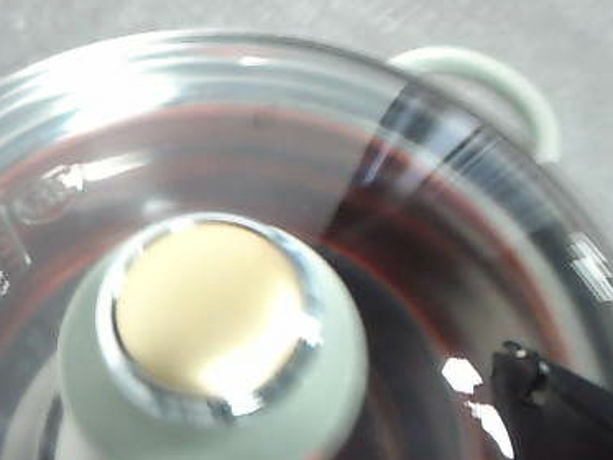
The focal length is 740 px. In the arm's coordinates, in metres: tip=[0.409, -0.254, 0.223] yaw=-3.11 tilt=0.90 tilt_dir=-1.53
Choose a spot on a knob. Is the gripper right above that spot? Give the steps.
Knob: pixel (212, 354)
Spot straight below the gripper: (246, 397)
Offset right in the picture ≈ -0.007 m
Offset up in the picture ≈ 0.008 m
Picture right, in the arm's axes = (cos(yaw), sin(yaw)) = (cos(-3.11), sin(-3.11)) = (-1.000, -0.032)
Picture up, in the arm's axes = (-sin(yaw), cos(yaw)) = (0.032, -1.000)
Move = offset right · picture right + offset up · picture up = -0.007 · (-1.000, -0.032) + 0.008 · (0.032, -1.000) = (0.007, -0.008) m
Target = tip + move = (0.409, -0.254) + (0.007, -0.008) = (0.416, -0.262) m
Length of the move = √(0.007² + (-0.008)²) = 0.011 m
Lined up (within 0.02 m)? 0.011 < 0.02, so yes
